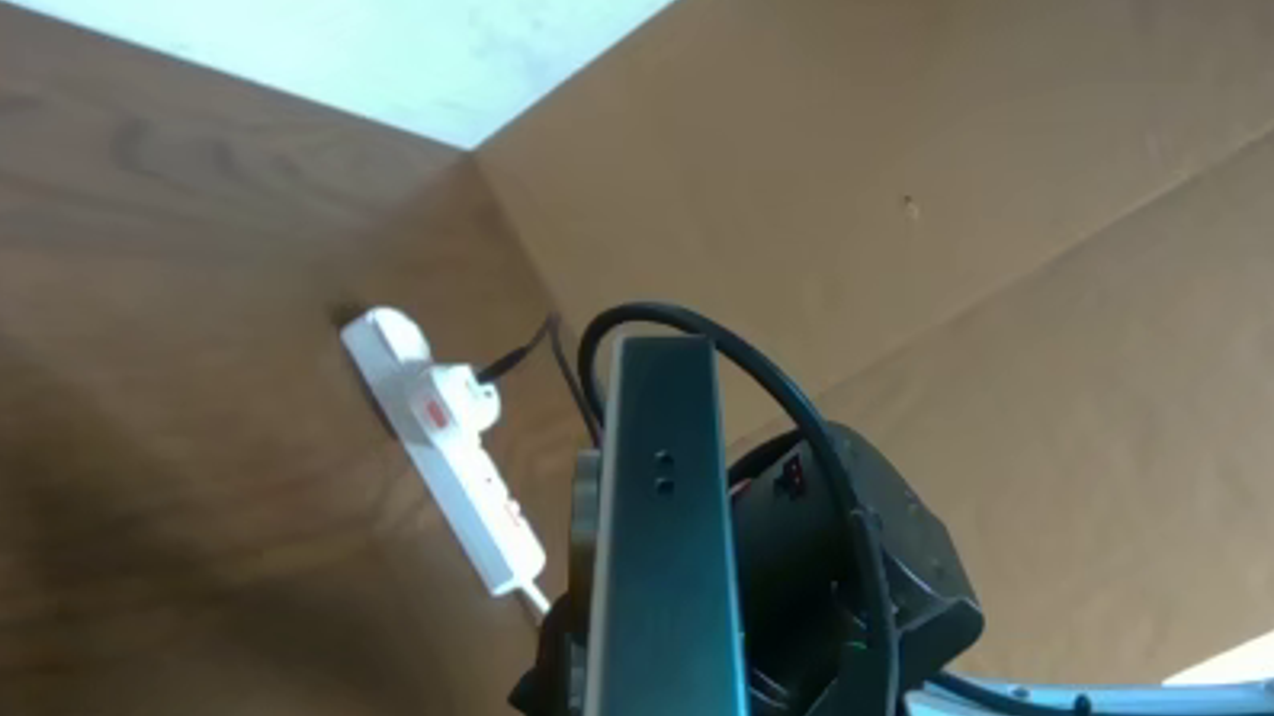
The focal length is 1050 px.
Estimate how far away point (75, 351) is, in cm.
48.3
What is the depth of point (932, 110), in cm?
100.2
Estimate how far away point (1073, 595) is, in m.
1.02
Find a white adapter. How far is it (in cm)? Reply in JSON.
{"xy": [441, 406], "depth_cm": 68.1}
